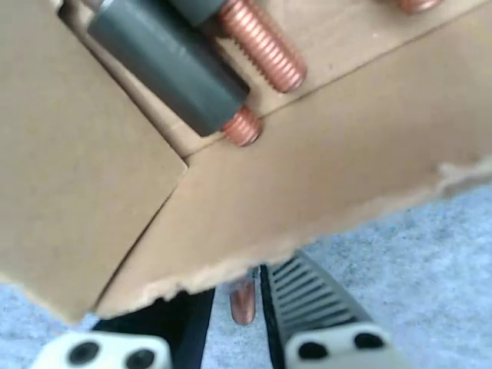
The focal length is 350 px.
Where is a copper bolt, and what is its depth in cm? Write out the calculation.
Location: (241, 300)
Opposite edges: (230, 300), (255, 299)
Apparent size = √((255 - 230)² + (300 - 299)²) = 25 px
True size ≈ 1.1 cm
Distance = focal length × true size / apparent size = 350 × 1.1 / 25 = 15.4 cm
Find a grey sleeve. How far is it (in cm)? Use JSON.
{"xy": [170, 66], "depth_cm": 8.3}
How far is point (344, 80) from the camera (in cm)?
9.5
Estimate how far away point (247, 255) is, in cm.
6.9
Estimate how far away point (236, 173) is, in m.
0.092
